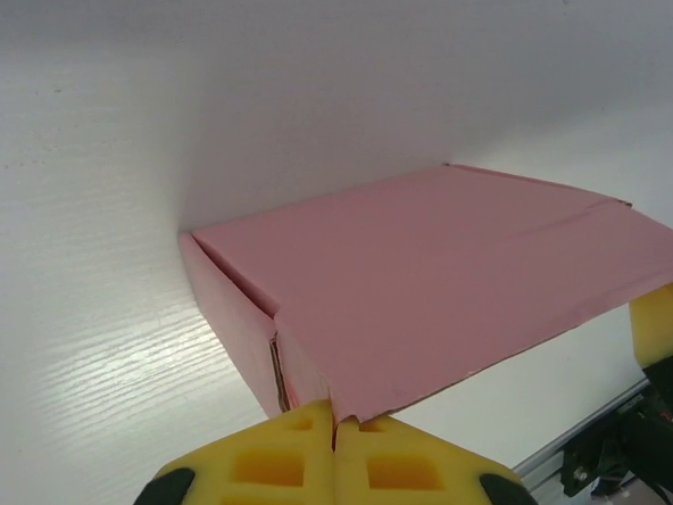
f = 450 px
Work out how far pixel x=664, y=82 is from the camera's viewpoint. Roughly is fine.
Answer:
327mm
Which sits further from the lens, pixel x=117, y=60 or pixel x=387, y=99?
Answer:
pixel x=387, y=99
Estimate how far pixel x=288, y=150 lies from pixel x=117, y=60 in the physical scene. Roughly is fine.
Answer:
75mm
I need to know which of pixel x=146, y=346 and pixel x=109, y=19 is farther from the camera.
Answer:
pixel x=146, y=346
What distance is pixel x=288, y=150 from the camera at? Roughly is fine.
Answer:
202mm
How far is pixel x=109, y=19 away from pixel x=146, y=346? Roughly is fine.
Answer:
129mm
